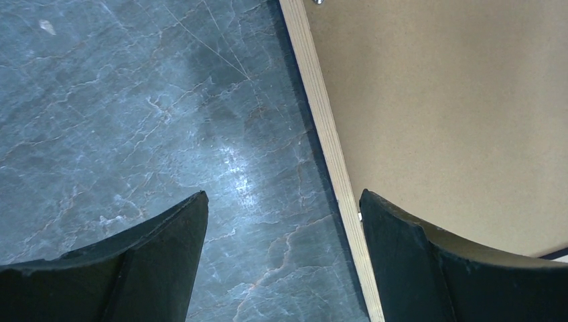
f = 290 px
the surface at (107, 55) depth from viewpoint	8.0 inches
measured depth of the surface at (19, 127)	8.3 inches
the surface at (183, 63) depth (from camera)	8.3 inches
